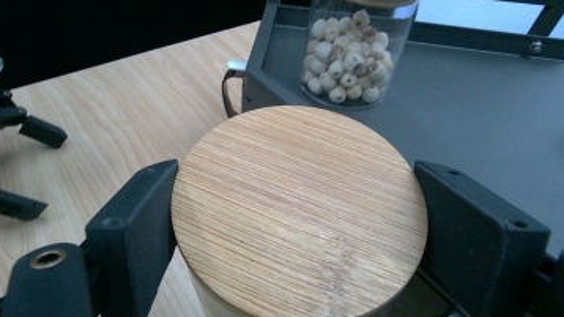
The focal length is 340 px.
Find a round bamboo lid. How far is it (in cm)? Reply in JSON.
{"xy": [300, 212], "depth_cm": 8.7}
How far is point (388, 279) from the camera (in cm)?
7.7
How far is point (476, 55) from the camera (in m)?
0.305
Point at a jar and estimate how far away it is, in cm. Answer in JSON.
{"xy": [366, 2], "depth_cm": 18.3}
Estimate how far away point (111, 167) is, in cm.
35.5
